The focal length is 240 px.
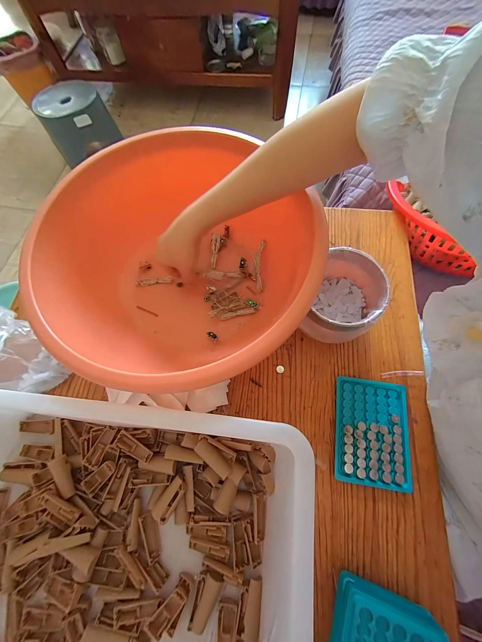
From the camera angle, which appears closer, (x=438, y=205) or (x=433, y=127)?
(x=433, y=127)

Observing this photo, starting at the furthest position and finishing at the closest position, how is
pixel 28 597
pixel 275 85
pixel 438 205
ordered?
pixel 275 85
pixel 28 597
pixel 438 205

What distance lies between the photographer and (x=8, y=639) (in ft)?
0.840

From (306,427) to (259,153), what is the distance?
0.339m

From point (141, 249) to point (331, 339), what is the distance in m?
0.343

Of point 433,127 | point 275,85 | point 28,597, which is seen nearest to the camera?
point 433,127

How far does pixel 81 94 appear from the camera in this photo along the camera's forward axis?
1033 millimetres

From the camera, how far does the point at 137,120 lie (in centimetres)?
139.4

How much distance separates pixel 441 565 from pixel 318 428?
0.200m

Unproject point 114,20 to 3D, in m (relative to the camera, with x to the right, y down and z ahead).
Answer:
(-0.543, -1.290, 1.020)

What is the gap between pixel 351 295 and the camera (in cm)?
36.8

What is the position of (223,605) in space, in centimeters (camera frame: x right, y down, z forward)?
(-1.9, 31.2, 26.1)

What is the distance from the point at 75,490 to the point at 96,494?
25mm

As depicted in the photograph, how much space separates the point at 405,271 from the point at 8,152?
6.314 ft

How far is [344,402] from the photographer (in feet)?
1.118

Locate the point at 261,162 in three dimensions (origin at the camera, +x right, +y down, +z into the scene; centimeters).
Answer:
(2.2, -16.3, 24.5)

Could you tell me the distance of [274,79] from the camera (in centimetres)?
116.4

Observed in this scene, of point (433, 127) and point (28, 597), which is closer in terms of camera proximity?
point (433, 127)

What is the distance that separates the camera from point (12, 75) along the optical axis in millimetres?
1128

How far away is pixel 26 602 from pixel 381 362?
53.0 centimetres

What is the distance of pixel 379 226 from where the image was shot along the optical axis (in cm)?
43.6

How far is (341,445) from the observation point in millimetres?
325
